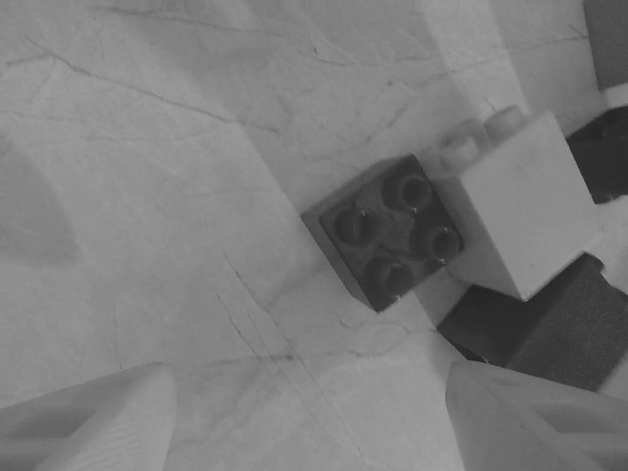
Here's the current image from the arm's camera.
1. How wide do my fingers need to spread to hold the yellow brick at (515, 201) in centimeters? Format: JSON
{"result_cm": 3.4}
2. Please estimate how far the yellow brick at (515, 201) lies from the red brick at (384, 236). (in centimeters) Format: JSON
{"result_cm": 3.3}
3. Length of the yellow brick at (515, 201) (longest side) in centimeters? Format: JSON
{"result_cm": 5.0}
